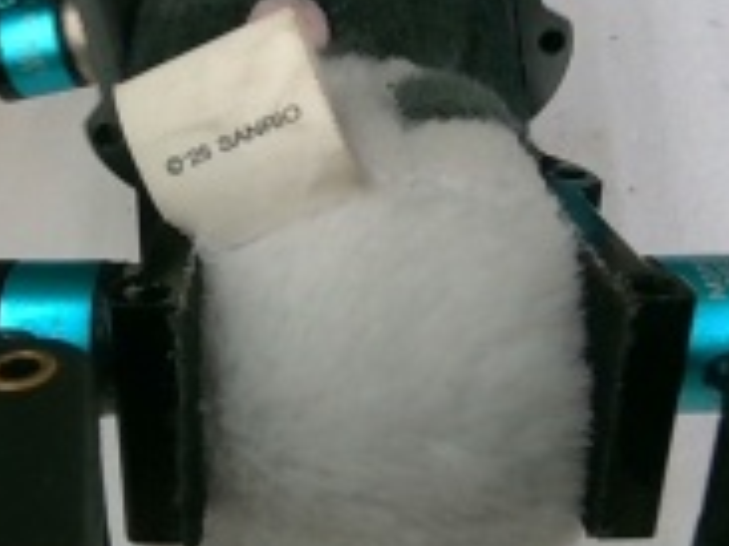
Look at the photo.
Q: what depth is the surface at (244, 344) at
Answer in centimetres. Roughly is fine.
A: 8 cm.
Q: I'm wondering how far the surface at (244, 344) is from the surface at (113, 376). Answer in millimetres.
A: 13 mm.
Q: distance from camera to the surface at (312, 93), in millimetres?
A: 78 mm.
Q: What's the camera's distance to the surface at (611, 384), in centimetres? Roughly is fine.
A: 8 cm.
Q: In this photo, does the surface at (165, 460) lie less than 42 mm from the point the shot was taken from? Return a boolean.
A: False
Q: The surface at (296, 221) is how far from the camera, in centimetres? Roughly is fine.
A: 8 cm.
